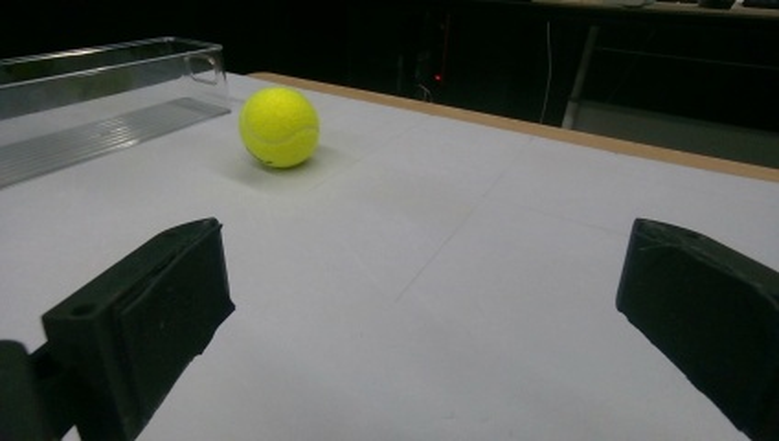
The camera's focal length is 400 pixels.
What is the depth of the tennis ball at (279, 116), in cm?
31.9
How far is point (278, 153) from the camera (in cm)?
32.3
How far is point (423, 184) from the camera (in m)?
0.328
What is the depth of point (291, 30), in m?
1.164
